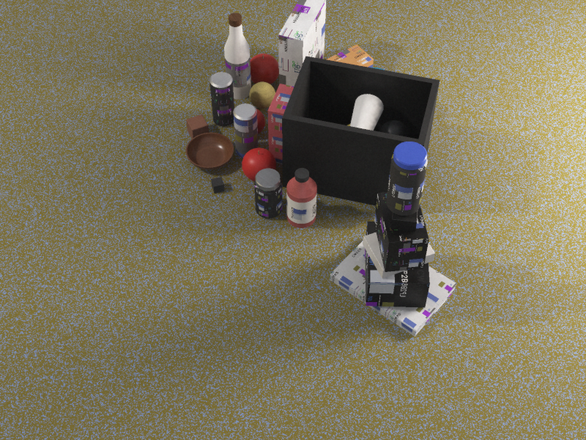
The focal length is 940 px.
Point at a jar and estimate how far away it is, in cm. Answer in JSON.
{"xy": [406, 178], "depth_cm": 166.9}
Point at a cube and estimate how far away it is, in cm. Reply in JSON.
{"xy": [197, 125], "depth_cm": 220.4}
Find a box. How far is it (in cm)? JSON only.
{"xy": [301, 38], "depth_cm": 216.0}
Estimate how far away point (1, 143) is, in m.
2.222
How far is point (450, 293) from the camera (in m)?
1.954
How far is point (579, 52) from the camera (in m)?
2.429
